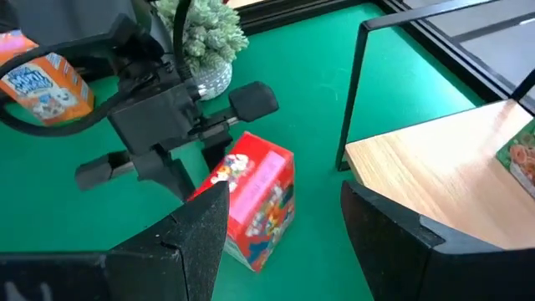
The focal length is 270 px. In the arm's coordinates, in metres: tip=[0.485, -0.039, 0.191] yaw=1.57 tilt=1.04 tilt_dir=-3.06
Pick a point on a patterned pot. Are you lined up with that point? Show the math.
Patterned pot: pixel (212, 78)
Spot straight below the gripper: (304, 292)
Gap right in the picture ≈ -0.098 m
Gap up in the picture ≈ 0.245 m
Picture right, in the arm's axes = (cos(yaw), sin(yaw)) = (cos(1.57), sin(1.57)) = (0.001, 1.000)
Picture up, in the arm's axes = (-sin(yaw), cos(yaw)) = (-1.000, 0.001)
Move = gap right × picture right + gap up × picture up = -0.098 × (0.001, 1.000) + 0.245 × (-1.000, 0.001) = (-0.245, -0.098) m
Target = tip + move = (0.485, -0.039) + (-0.245, -0.098) = (0.240, -0.137) m
Length of the move = √((-0.245)² + (-0.098)²) = 0.264 m
Lined up (within 0.02 m)? 0.264 ≥ 0.02, so no
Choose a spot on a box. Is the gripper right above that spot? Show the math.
Box: pixel (255, 167)
Spot straight below the gripper: (304, 292)
Gap right in the picture ≈ -0.026 m
Gap up in the picture ≈ 0.053 m
Picture right, in the arm's axes = (cos(yaw), sin(yaw)) = (cos(1.57), sin(1.57)) = (0.001, 1.000)
Picture up, in the arm's axes = (-sin(yaw), cos(yaw)) = (-1.000, 0.001)
Move = gap right × picture right + gap up × picture up = -0.026 × (0.001, 1.000) + 0.053 × (-1.000, 0.001) = (-0.053, -0.026) m
Target = tip + move = (0.485, -0.039) + (-0.053, -0.026) = (0.432, -0.065) m
Length of the move = √((-0.053)² + (-0.026)²) = 0.059 m
Lined up (within 0.02 m)? 0.059 ≥ 0.02, so no
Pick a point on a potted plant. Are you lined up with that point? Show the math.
Potted plant: pixel (214, 38)
Spot straight below the gripper: (304, 292)
Gap right in the picture ≈ -0.079 m
Gap up in the picture ≈ 0.241 m
Picture right, in the arm's axes = (cos(yaw), sin(yaw)) = (cos(1.57), sin(1.57)) = (0.001, 1.000)
Picture up, in the arm's axes = (-sin(yaw), cos(yaw)) = (-1.000, 0.001)
Move = gap right × picture right + gap up × picture up = -0.079 × (0.001, 1.000) + 0.241 × (-1.000, 0.001) = (-0.241, -0.079) m
Target = tip + move = (0.485, -0.039) + (-0.241, -0.079) = (0.244, -0.118) m
Length of the move = √((-0.241)² + (-0.079)²) = 0.254 m
Lined up (within 0.02 m)? 0.254 ≥ 0.02, so no
